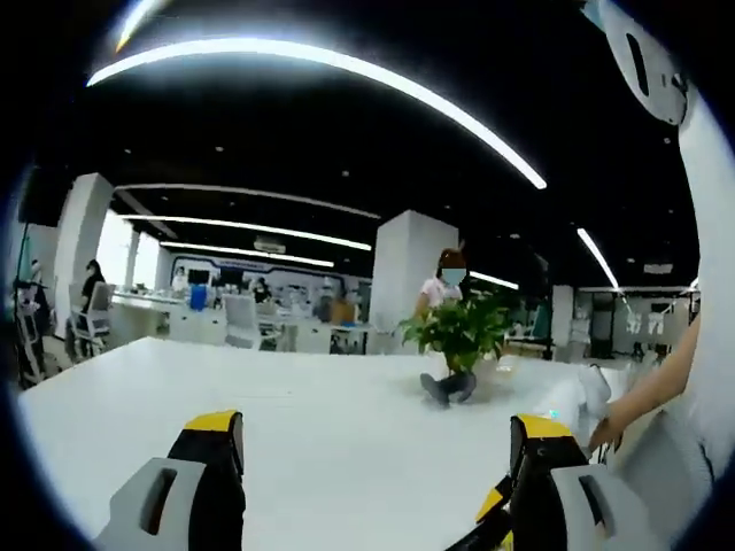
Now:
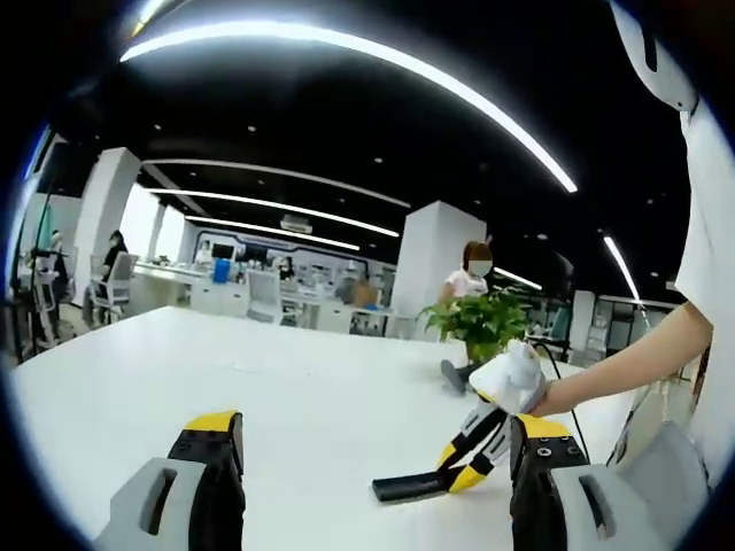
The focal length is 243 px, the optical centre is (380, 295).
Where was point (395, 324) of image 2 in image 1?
[375, 339]
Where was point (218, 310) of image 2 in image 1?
[198, 338]
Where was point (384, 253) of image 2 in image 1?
[358, 267]
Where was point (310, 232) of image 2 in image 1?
[284, 251]
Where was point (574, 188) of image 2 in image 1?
[544, 185]
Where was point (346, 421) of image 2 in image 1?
[329, 444]
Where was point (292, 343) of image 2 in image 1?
[273, 366]
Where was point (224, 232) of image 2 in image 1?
[199, 257]
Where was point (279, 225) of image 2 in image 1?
[253, 246]
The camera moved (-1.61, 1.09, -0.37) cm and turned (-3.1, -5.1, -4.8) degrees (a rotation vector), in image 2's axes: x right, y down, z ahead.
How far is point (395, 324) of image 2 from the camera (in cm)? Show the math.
Match in image 1: (375, 339)
Lens distortion: small
With the camera's turn undone = (375, 339) rotated by (3.1, 5.1, 4.8) degrees = (393, 326)
Parallax in x = 393 - 395 = -2 px, too small to triangulate
Estimated depth ≈ 358.6 cm
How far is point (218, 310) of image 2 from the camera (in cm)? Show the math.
Match in image 1: (198, 338)
Lens distortion: too large to triangulate
Estimated depth ≈ 214.9 cm
